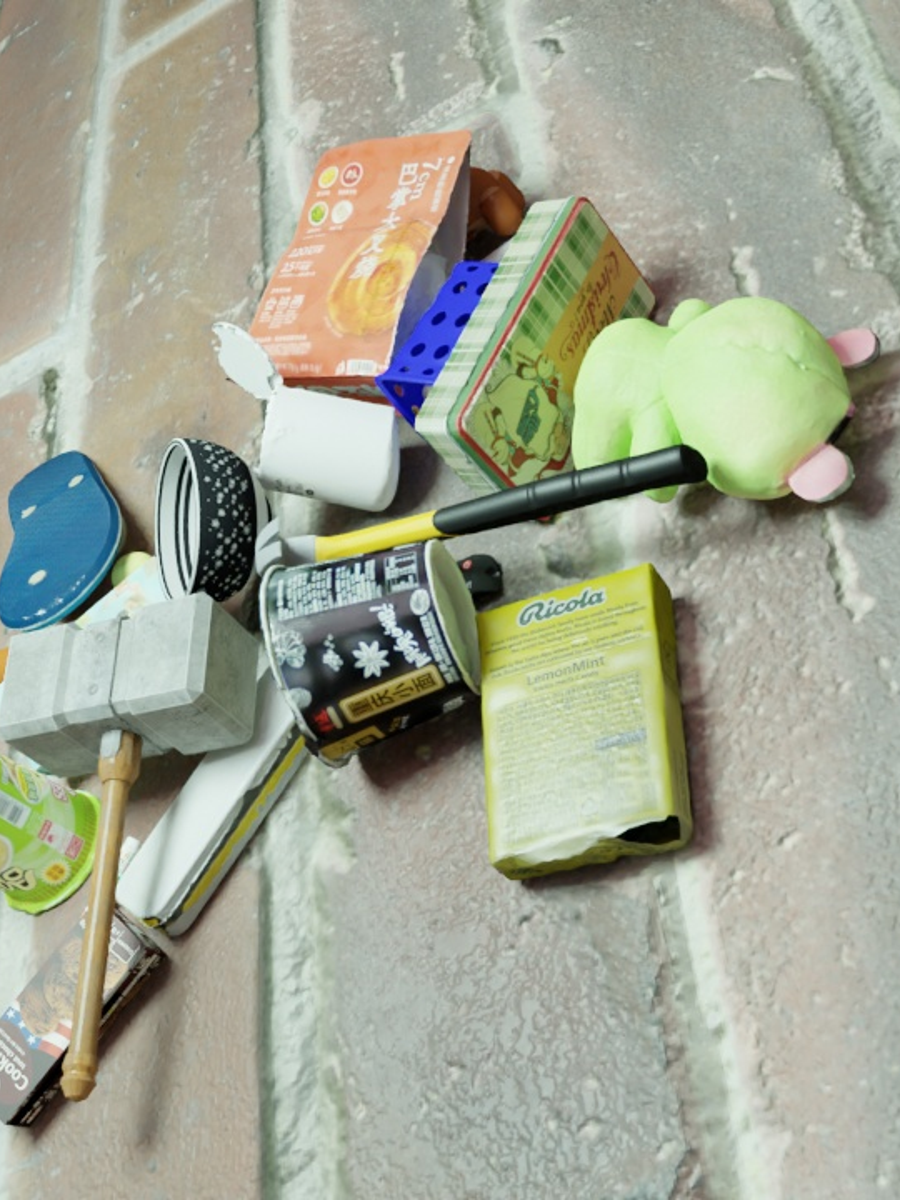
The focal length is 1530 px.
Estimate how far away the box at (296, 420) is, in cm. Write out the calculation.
Edge pixels: (217, 359), (399, 456)
Actual size ≈ 15.2 cm
Size in the image = √((399 - 217)² + (456 - 359)²) = 206 px
Depth = focal length × actual size / size in the image = 1530 × 15.2 / 206 = 112.9 cm
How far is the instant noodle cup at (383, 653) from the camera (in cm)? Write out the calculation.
Edge pixels: (273, 678), (476, 611)
Actual size ≈ 13.6 cm
Size in the image = √((476 - 273)² + (678 - 611)²) = 214 px
Depth = focal length × actual size / size in the image = 1530 × 13.6 / 214 = 97.2 cm
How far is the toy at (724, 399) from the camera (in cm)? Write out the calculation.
Edge pixels: (573, 399), (852, 399)
Actual size ≈ 17.5 cm
Size in the image = 852 - 573 = 279 px
Depth = focal length × actual size / size in the image = 1530 × 17.5 / 279 = 96.0 cm
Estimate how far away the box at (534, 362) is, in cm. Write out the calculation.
Edge pixels: (607, 225), (470, 488)
Actual size ≈ 20.3 cm
Size in the image = √((607 - 470)² + (488 - 225)²) = 297 px
Depth = focal length × actual size / size in the image = 1530 × 20.3 / 297 = 104.6 cm
